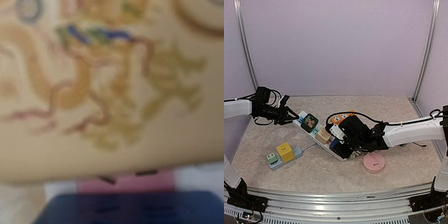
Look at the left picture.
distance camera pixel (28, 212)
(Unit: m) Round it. Its depth is about 0.18 m.
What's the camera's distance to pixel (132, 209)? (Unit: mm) 92 mm, roughly.
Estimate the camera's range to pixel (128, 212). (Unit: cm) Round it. Close to 9 cm.
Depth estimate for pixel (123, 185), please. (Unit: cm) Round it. 11 cm from the camera.
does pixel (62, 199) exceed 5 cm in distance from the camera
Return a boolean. true
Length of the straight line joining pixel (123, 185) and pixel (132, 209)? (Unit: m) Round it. That's roughly 0.02 m.
